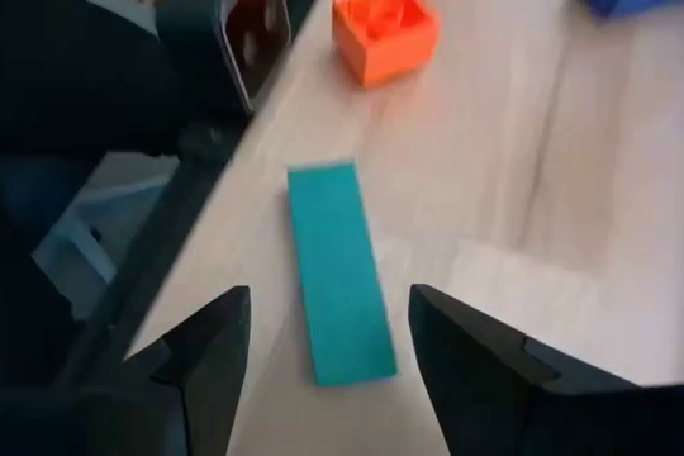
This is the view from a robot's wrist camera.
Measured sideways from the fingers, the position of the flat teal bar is 5 mm to the right.
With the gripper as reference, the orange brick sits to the right.
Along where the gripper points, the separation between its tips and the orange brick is 79 mm.
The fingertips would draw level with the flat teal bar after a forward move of 21 mm.
